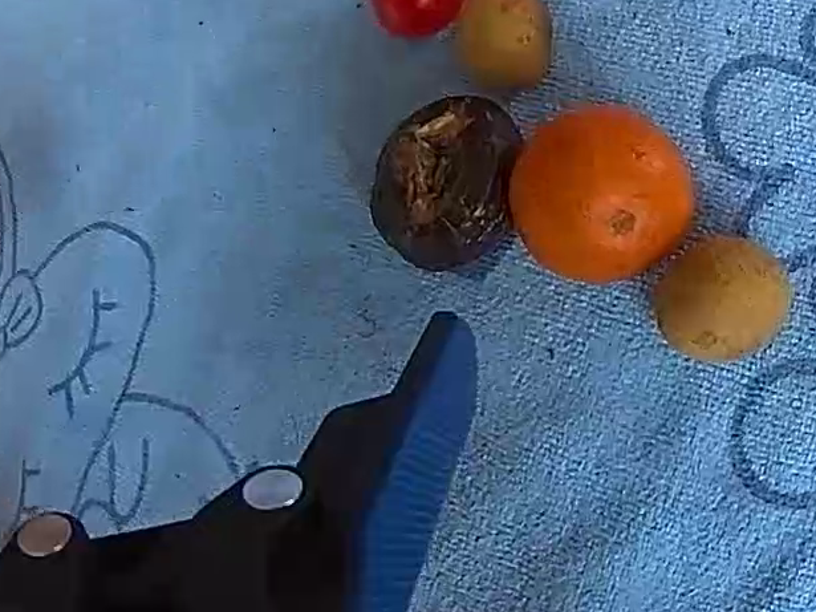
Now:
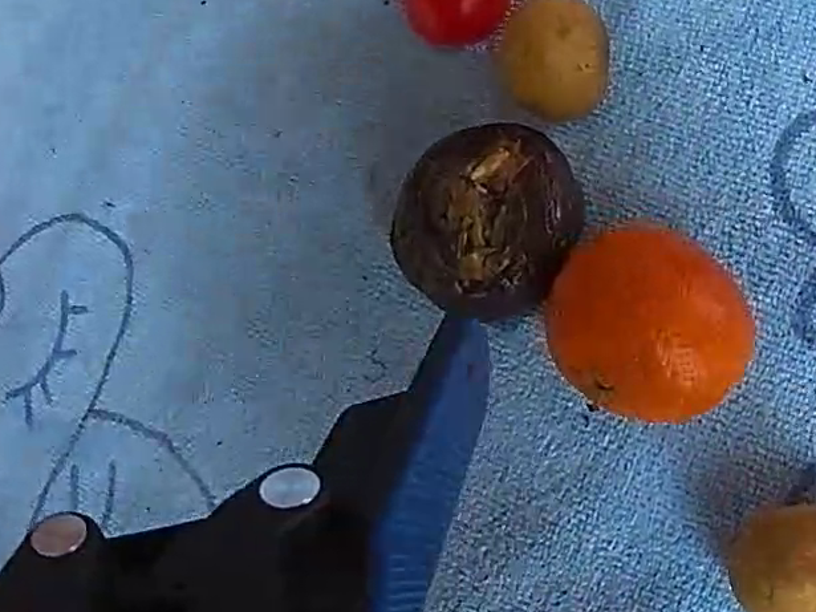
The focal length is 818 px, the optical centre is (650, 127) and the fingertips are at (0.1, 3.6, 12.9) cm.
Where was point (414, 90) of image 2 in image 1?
[386, 79]
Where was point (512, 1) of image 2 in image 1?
out of view
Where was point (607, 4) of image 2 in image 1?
out of view
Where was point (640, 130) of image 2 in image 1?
[583, 93]
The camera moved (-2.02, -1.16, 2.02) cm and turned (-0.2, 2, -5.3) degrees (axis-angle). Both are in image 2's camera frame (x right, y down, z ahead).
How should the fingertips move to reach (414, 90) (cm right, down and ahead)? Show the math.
Same point in image 1: (386, 79)
Lens distortion: small
Corrected for the turn = (386, 79) rotated by (0.2, -2, 5.3) degrees = (360, 50)
Parallax in x = 360 - 414 = -54 px
Pixels from centre = 360 - 650 = -290 px
Depth = (focal length * move right - pixels from centre * move ahead) / parallax = (818 * (-2.02) - (-290) * 2.02) / (-54) = (-1652.36 - (-585.8)) / (-54) = -1066.56 / (-54) = 19.8 cm
Right of the camera = (x - centre x) * depth / focal length = (414 - 650) * 19.8 / 818 = -5.7 cm
Down from the camera = (y - centre y) * depth / focal length = (90 - 127) * 19.8 / 818 = -0.9 cm
From the fingertips = (right, down, depth) - fingertips = (-5.7, -0.9, 19.8) - (0.1, 3.6, 12.9) = (-5.8, -4.5, 6.9) cm
Between the fingers? no
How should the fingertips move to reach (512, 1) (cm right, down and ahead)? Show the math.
Same point in image 1: out of view, so can't triangulate
Depth ≈ 18.9 cm
Right of the camera = (x - centre x) * depth / focal length = (512 - 650) * 18.9 / 818 = -3.2 cm
Down from the camera = (y - centre y) * depth / focal length = (1 - 127) * 18.9 / 818 = -2.9 cm
From the fingertips = (right, down, depth) - fingertips = (-3.2, -2.9, 18.9) - (0.1, 3.6, 12.9) = (-3.3, -6.5, 6.0) cm
Between the fingers? no
